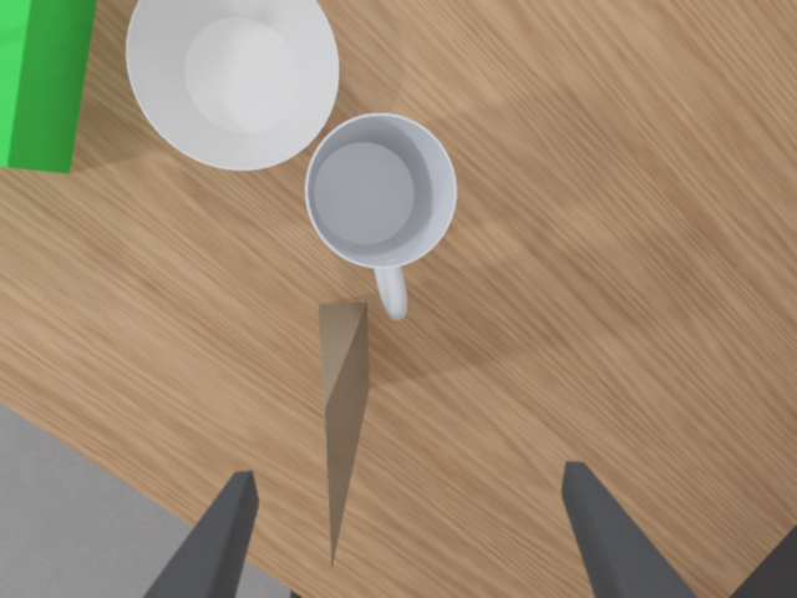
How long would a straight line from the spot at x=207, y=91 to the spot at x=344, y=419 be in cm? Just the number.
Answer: 22.3
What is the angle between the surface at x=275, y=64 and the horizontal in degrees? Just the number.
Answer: 0
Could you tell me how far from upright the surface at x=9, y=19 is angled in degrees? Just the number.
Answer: 90
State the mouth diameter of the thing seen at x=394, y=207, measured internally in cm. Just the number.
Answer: 7.3
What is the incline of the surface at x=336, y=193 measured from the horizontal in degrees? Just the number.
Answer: 0
